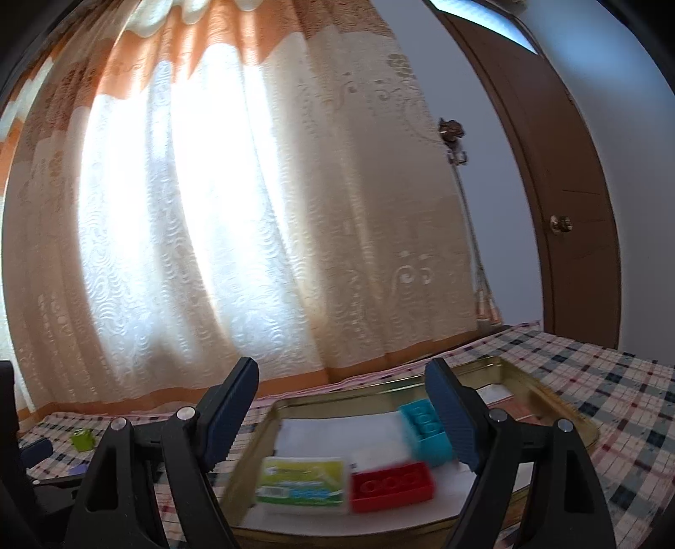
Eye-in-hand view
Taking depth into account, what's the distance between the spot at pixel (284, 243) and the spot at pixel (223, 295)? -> 129 millimetres
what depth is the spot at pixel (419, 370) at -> 400 millimetres
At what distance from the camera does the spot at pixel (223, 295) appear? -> 382 millimetres
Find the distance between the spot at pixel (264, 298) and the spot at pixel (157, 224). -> 224 millimetres
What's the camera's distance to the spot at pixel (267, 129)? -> 388 millimetres
